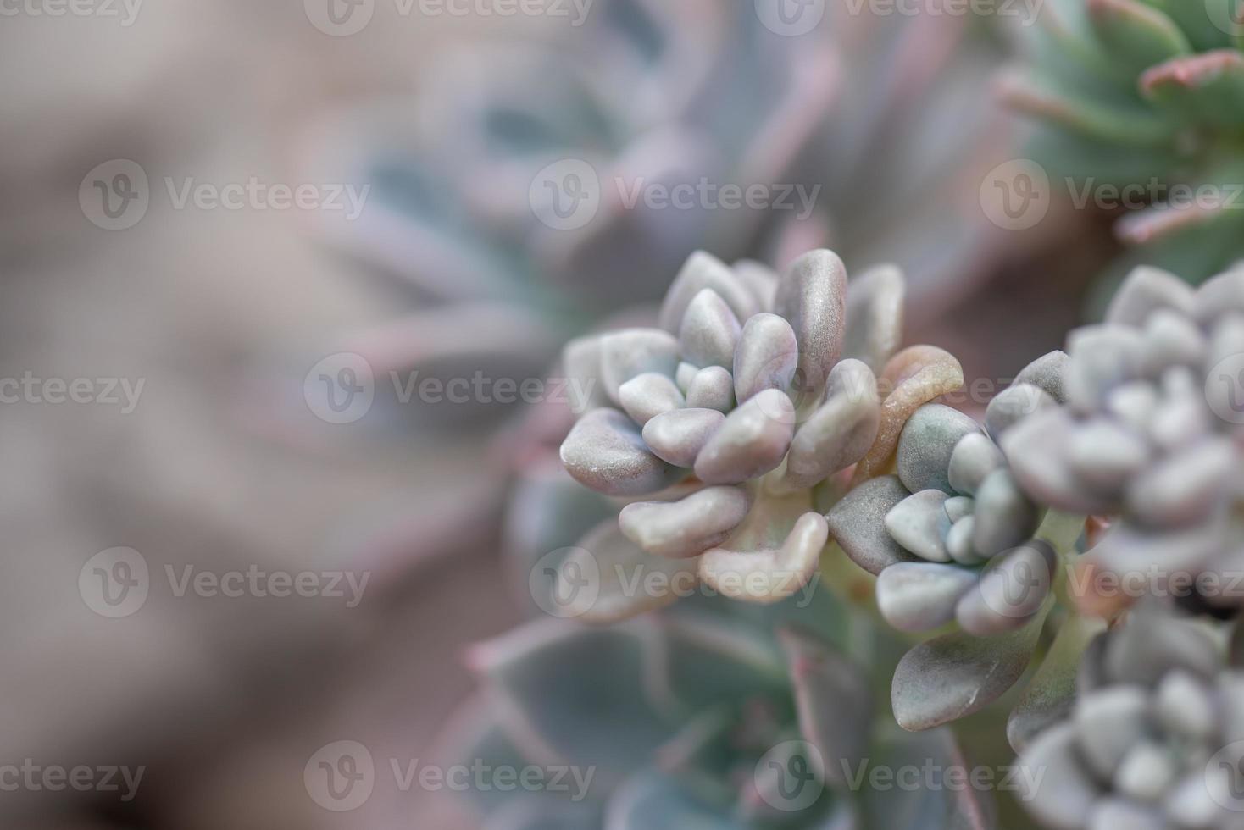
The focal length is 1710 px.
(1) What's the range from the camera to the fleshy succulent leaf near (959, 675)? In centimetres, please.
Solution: Close to 12.4 cm.
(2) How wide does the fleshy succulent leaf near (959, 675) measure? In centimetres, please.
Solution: 0.6 cm, roughly.
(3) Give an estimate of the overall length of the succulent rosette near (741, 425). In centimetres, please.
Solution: It's 3.4 cm long.
